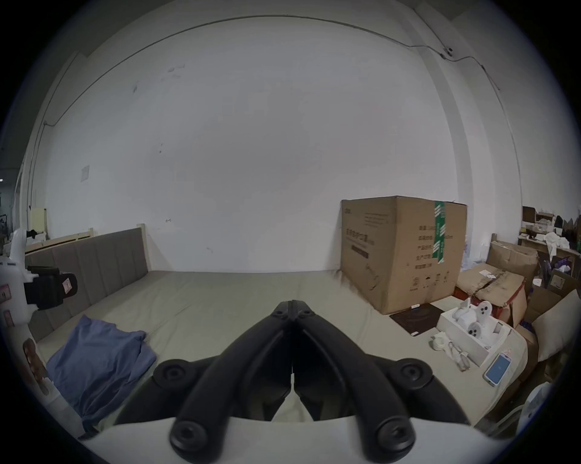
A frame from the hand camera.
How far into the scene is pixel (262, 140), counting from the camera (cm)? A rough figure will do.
~105 cm
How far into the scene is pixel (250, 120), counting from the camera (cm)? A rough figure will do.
~102 cm
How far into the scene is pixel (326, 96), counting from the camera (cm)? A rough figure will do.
~102 cm
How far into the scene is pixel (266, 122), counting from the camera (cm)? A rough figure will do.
~103 cm
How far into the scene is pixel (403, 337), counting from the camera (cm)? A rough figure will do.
~45 cm
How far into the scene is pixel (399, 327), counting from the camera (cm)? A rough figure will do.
~51 cm
